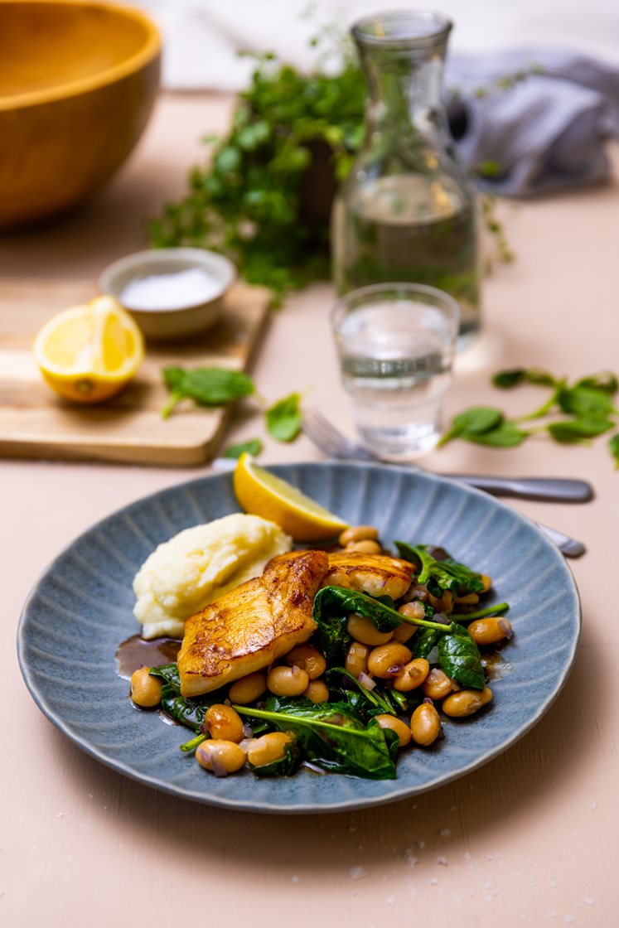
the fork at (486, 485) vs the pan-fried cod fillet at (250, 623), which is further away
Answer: fork
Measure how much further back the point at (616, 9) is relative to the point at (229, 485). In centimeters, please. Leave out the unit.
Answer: 65.9
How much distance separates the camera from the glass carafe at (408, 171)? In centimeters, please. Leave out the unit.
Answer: 107.9
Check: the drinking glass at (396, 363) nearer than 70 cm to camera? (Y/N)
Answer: N.
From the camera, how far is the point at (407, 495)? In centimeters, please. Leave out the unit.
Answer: 93.5
